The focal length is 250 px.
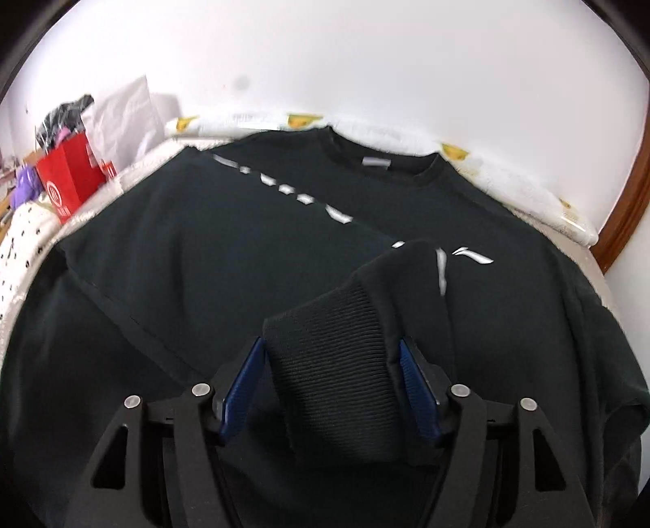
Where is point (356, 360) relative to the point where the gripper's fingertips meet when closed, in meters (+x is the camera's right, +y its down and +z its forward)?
(0.010, 0.001, -0.020)

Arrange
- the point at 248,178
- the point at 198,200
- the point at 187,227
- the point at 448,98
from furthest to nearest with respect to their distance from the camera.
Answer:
the point at 448,98
the point at 248,178
the point at 198,200
the point at 187,227

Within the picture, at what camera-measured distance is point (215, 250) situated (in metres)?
0.169

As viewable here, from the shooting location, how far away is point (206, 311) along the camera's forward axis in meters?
0.137

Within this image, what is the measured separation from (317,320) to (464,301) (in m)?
0.109

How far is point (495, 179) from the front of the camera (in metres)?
0.295

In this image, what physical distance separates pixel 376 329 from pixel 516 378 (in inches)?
4.31

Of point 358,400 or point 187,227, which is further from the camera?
point 187,227

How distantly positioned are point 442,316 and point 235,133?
0.393 meters

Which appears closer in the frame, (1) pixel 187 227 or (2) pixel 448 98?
(1) pixel 187 227

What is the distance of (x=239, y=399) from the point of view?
7.6cm

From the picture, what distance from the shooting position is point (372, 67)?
27.3cm

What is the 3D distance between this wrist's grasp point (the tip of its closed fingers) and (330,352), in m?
0.016

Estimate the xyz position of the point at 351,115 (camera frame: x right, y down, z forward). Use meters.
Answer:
(0.031, -0.252, 0.337)

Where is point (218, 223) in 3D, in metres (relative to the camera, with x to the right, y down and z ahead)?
(-0.092, -0.043, 0.188)

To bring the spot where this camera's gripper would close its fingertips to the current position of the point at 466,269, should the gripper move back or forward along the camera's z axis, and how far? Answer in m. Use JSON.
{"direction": "forward", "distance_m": 0.058}

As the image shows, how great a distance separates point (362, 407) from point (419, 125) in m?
0.382

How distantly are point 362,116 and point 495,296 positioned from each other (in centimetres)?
32.1

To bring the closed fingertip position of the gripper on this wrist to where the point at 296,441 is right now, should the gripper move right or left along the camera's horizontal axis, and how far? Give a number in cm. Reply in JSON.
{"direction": "left", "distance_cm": 1.9}

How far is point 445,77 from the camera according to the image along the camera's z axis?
0.253m

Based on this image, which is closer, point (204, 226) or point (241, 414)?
point (241, 414)

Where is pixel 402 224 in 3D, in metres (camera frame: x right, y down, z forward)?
(0.063, -0.046, 0.215)

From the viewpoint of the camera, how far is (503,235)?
22.7 cm

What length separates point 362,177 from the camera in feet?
0.862

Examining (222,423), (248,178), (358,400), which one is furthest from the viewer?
(248,178)

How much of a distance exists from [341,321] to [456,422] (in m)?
0.070

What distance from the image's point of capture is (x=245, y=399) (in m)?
0.082
